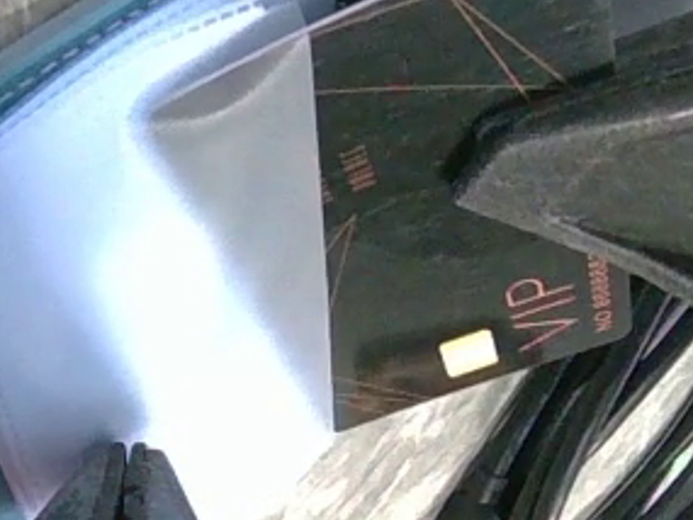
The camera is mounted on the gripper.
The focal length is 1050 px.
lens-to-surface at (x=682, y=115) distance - 5.3 in
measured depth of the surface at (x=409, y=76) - 5.4 in
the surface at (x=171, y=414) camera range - 5.8 in
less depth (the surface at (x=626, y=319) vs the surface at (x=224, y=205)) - the surface at (x=224, y=205)
